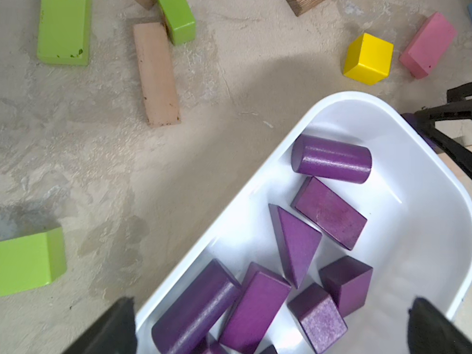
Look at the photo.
the cylinder seen at (322, 157) depth from viewpoint ... 244 mm.
the cylinder seen at (322, 157) side-to-side offset ... 37 mm right.
